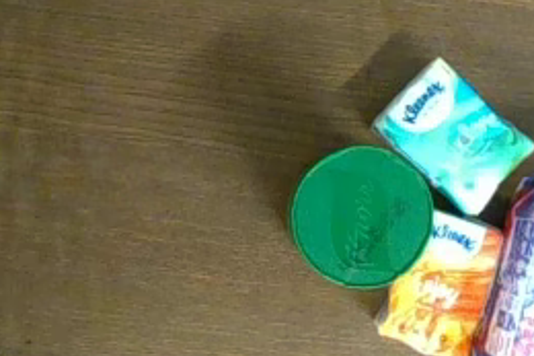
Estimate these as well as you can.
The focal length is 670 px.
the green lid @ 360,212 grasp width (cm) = 6.5
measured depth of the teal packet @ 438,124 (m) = 0.360
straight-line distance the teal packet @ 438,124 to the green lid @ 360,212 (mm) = 85
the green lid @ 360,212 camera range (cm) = 31.0
